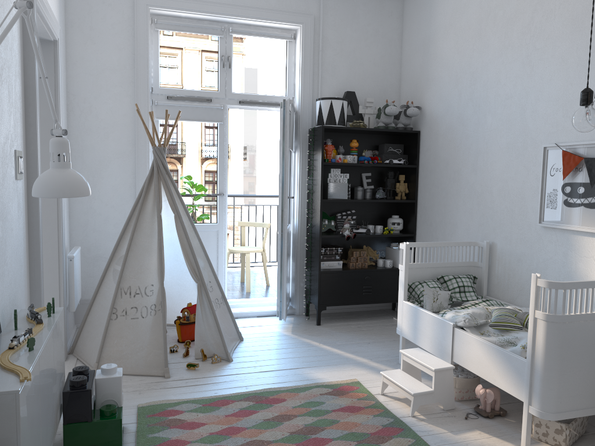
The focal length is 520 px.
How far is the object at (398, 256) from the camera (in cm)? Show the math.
Edge pixels: (385, 256), (414, 256)
Real span ≈ 27.0 cm
Span in the image = 414 - 385 = 29 px
Distance = focal length × real span / span in the image = 520 × 27.0 / 29 = 484.1 cm
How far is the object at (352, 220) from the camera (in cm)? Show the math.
Edge pixels: (340, 212), (340, 232)
Real span ≈ 17.8 cm
Span in the image = 232 - 212 = 20 px
Distance = focal length × real span / span in the image = 520 × 17.8 / 20 = 462.8 cm
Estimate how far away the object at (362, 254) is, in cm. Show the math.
Edge pixels: (347, 254), (378, 256)
Real span ≈ 28.2 cm
Span in the image = √((378 - 347)² + (256 - 254)²) = 31 px
Distance = focal length × real span / span in the image = 520 × 28.2 / 31 = 473.0 cm
